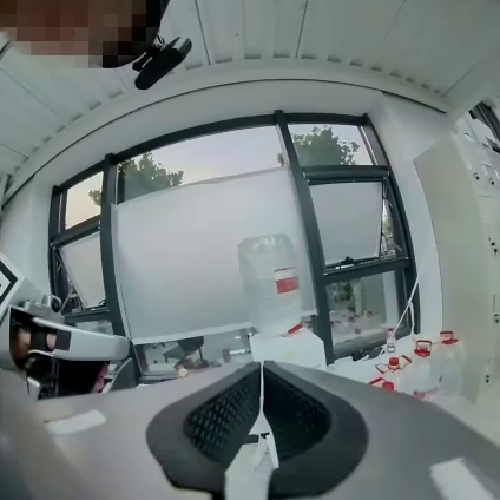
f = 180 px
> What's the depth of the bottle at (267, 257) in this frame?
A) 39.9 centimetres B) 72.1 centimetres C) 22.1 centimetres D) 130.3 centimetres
B
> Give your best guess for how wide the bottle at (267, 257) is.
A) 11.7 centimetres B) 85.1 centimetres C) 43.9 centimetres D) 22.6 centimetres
D
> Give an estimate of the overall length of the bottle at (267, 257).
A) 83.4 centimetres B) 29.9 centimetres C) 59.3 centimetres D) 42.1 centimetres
D
